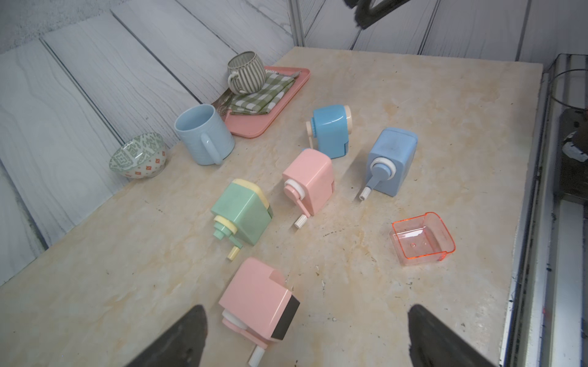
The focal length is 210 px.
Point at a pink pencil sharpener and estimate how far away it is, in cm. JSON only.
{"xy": [309, 176], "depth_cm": 28.1}
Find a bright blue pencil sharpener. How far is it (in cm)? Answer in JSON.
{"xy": [329, 126], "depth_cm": 34.7}
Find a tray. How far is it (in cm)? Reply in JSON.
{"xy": [248, 126], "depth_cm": 50.3}
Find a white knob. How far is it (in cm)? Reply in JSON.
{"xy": [366, 191], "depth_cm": 31.9}
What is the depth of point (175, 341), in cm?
7.2
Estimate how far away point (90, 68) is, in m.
0.393
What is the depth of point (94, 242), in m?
0.375
